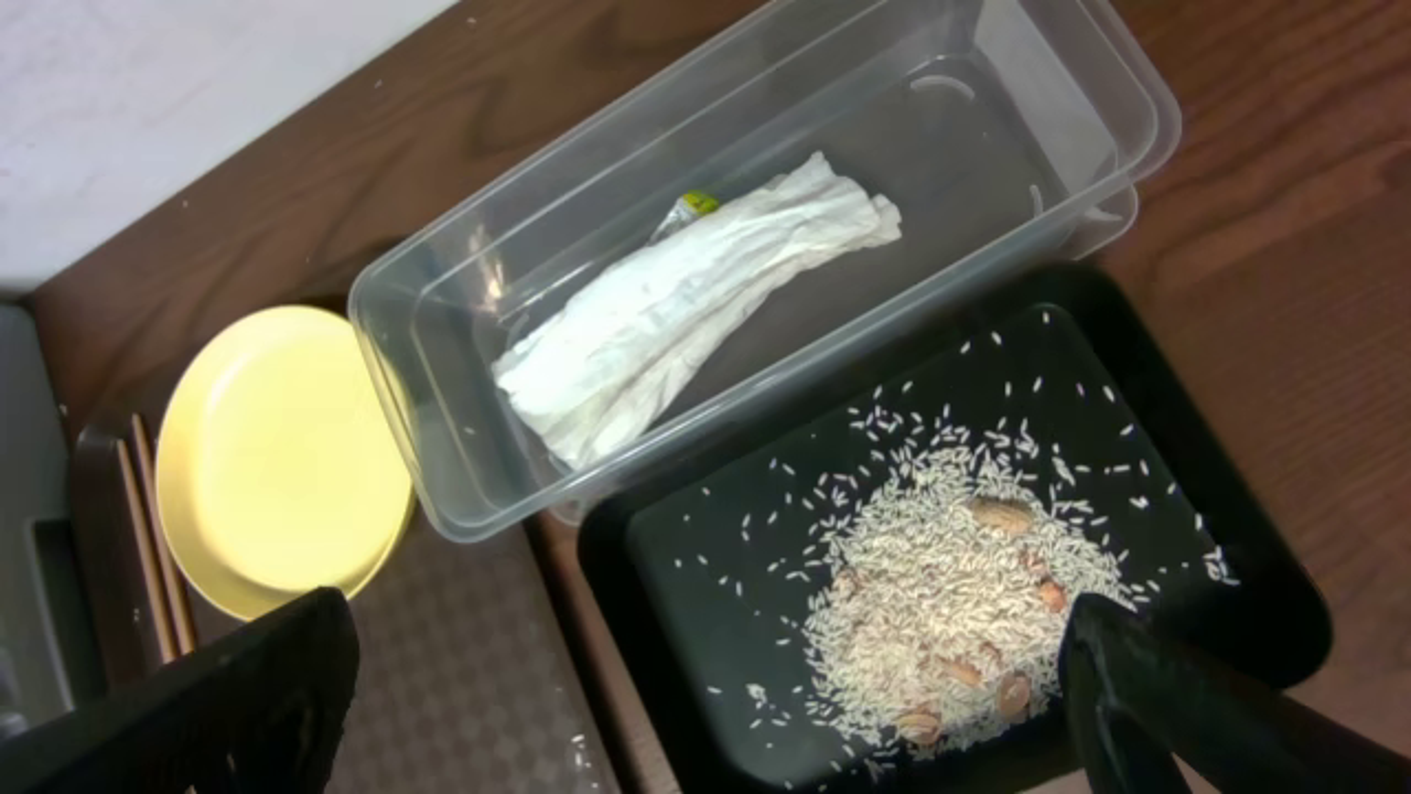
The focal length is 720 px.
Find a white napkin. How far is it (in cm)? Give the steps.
Pixel: (596, 373)
Opposite edges: (528, 424), (849, 179)
Apparent size = sqrt((849 - 528)^2 + (424 - 179)^2) = 404 px
Physical size: about 19.5 cm
Depth = focal length * physical size / apparent size = 720 * 19.5 / 404 = 34.8 cm
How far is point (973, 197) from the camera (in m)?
0.34
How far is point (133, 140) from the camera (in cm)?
43.2
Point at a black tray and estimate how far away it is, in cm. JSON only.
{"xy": [697, 631], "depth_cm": 36.5}
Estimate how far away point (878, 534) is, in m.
0.34
